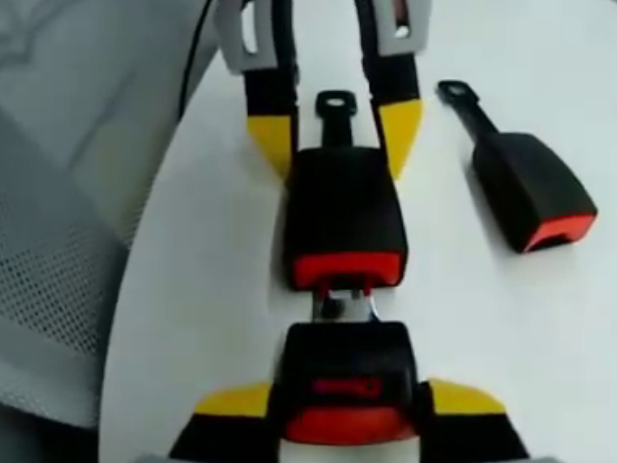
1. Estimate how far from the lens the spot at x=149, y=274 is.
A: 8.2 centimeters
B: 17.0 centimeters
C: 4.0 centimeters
B
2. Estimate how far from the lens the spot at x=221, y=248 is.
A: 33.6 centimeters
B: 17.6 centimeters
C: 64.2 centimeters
B
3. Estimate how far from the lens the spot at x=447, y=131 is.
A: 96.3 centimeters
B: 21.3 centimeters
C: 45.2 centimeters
B
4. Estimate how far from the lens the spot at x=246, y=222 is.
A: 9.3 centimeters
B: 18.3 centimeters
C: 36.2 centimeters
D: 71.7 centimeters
B
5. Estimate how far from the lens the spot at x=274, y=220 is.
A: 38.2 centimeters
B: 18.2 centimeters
B
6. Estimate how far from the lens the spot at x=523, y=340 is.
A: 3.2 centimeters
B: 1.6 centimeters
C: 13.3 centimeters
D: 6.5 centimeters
C
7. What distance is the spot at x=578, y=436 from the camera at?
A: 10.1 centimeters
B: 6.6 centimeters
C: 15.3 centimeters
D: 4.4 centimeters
A
